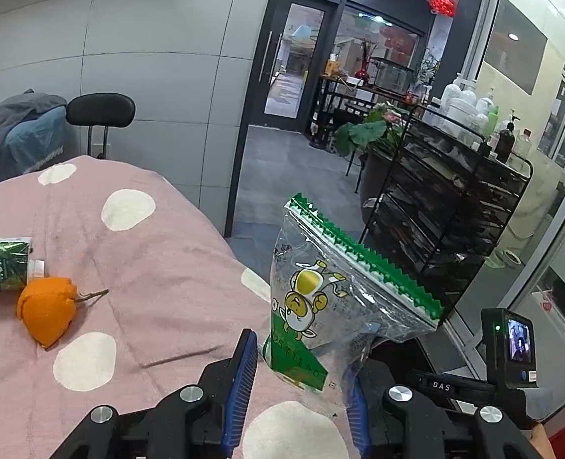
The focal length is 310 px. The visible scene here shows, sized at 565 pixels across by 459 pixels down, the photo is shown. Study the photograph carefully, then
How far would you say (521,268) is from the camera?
6.574 feet

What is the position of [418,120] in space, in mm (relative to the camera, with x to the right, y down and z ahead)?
(573, -484, 1170)

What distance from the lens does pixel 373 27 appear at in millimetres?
3770

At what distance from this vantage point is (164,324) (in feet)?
0.743

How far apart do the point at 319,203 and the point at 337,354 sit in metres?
2.468

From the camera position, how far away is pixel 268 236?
1.692 m

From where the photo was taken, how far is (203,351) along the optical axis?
0.649 feet

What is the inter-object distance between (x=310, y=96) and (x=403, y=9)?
2.147 m

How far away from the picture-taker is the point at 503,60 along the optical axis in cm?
122.0

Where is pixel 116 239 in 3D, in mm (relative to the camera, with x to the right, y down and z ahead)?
(-181, 7, 298)

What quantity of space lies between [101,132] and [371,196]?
1.767 m

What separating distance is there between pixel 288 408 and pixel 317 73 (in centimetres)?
461.0

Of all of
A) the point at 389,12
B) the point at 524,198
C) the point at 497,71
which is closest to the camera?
the point at 497,71

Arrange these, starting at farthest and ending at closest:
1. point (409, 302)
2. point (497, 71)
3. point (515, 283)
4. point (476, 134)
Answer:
point (497, 71) → point (515, 283) → point (476, 134) → point (409, 302)

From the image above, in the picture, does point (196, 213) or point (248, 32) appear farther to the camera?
point (248, 32)

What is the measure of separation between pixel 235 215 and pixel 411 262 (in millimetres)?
1169

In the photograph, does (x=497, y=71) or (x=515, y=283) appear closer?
(x=515, y=283)

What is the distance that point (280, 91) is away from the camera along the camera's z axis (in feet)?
13.906

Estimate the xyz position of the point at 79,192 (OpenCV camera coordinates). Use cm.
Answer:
(-27.1, -5.6, 34.1)

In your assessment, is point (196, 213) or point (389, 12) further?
point (389, 12)

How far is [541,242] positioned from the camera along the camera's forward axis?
0.854m

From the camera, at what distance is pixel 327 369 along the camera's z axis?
9.5 cm

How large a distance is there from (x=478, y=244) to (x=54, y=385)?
1.308 metres
